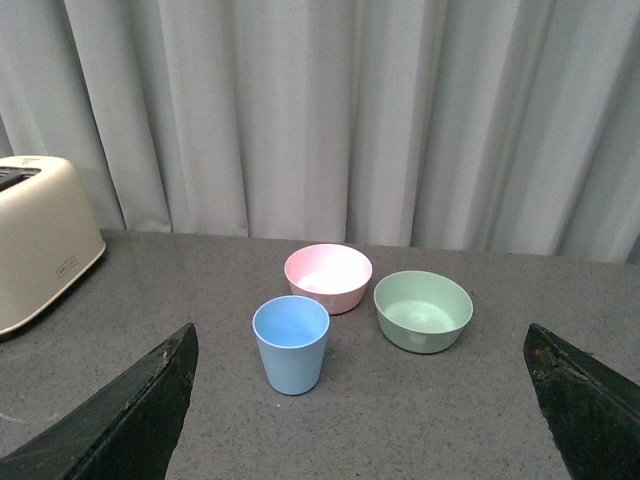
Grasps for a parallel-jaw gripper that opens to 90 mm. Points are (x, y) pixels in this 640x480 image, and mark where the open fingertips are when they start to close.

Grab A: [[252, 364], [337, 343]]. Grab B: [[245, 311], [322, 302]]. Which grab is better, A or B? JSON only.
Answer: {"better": "A", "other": "misses"}

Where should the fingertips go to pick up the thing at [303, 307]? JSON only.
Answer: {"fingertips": [[248, 343], [335, 338]]}

